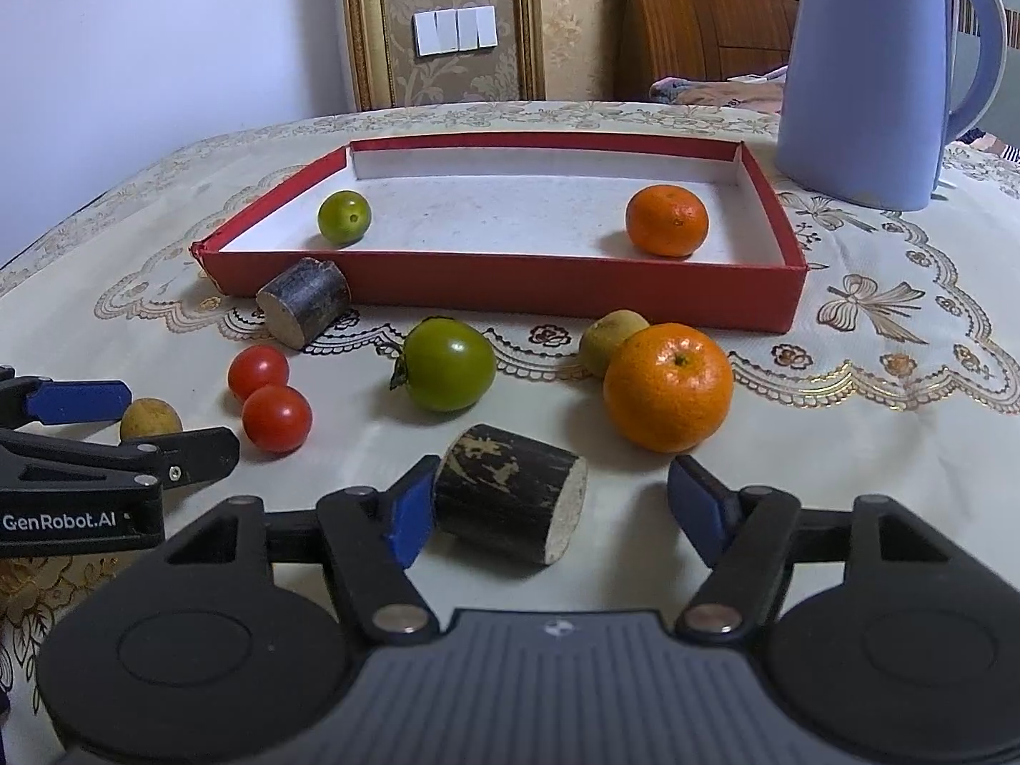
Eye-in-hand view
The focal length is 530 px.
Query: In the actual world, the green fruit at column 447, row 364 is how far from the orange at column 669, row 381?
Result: ~0.076 meters.
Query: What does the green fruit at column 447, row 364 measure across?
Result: ~0.035 meters.
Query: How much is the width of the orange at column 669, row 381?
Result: ~0.042 meters.
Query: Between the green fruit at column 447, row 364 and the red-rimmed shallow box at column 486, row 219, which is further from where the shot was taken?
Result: The red-rimmed shallow box.
